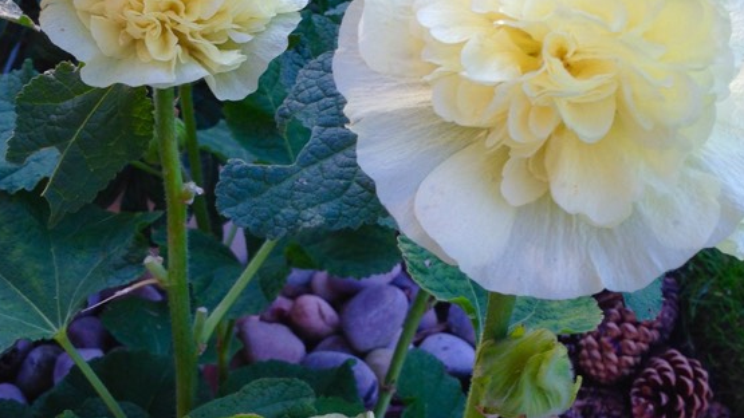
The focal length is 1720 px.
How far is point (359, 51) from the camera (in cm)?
40.1
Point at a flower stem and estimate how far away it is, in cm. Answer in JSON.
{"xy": [176, 261], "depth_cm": 53.0}
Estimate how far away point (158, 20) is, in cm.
47.3
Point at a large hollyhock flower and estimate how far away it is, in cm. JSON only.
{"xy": [567, 78], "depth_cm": 37.9}
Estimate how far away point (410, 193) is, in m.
0.40
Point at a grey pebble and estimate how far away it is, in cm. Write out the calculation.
Location: (358, 371)
Endpoints: (311, 351), (378, 390)
Size in pixels = sqrt((378 - 311)**2 + (390 - 351)**2) = 78 px
Actual size ~ 3.8 cm
Depth = focal length * actual size / size in pixels = 1720 * 3.8 / 78 = 83.8 cm
